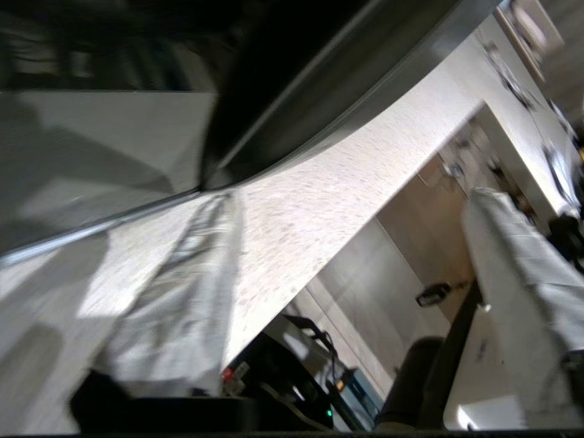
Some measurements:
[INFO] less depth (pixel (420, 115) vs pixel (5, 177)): pixel (5, 177)
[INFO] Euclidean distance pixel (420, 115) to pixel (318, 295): 102.8 centimetres
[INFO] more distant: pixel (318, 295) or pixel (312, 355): pixel (318, 295)
